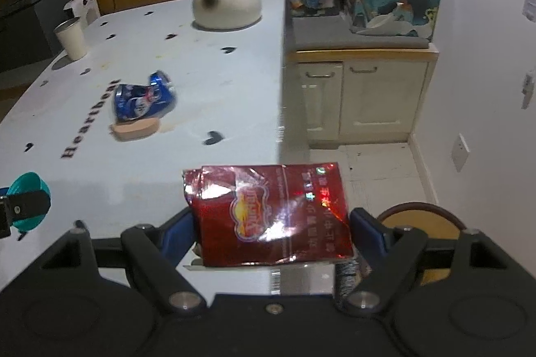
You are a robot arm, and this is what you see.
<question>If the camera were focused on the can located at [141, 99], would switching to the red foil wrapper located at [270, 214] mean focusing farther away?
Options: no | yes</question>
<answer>no</answer>
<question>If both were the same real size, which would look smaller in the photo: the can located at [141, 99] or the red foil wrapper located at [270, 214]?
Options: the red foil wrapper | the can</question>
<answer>the can</answer>
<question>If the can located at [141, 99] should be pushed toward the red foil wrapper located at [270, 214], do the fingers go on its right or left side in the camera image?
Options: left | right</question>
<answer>left</answer>
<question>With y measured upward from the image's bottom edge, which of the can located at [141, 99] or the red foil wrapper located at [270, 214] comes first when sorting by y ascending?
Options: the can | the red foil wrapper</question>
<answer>the red foil wrapper</answer>
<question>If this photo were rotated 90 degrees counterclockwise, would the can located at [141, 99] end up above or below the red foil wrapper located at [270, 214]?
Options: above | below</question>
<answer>below</answer>
